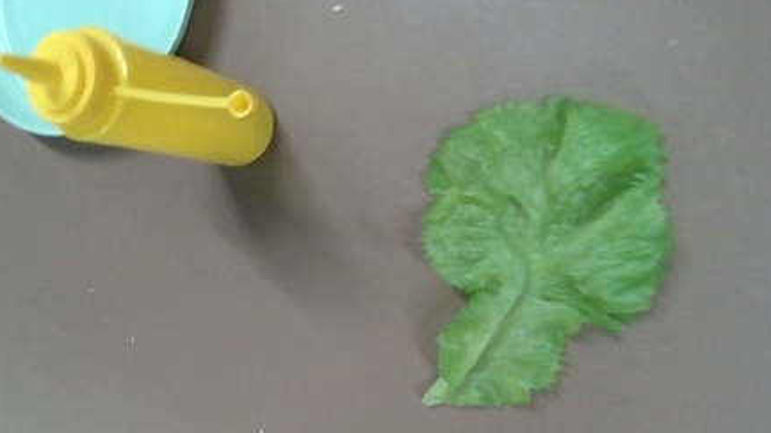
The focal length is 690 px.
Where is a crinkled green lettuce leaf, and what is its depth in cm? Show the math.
Location: (547, 228)
Endpoints: (545, 102), (548, 387)
Size in the image = √((548 - 545)² + (387 - 102)²) = 285 px
Real size ≈ 13.9 cm
Depth = focal length × real size / size in the image = 690 × 13.9 / 285 = 33.7 cm
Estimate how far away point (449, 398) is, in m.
0.36
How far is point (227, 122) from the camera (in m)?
0.34
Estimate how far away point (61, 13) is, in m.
0.46
